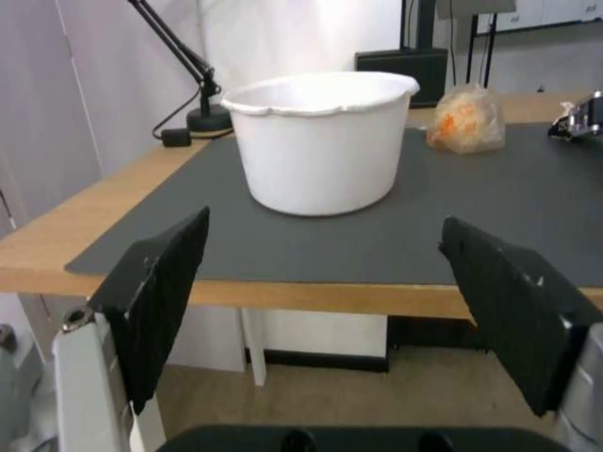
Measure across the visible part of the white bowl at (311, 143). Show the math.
Actual size ≈ 18.4 cm
Edges: (238, 147), (402, 140)
Size in pixels = √((402 - 238)² + (147 - 140)²) = 164 px
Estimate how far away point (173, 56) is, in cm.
85.2
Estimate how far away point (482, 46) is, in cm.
245.8
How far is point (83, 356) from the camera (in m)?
0.066
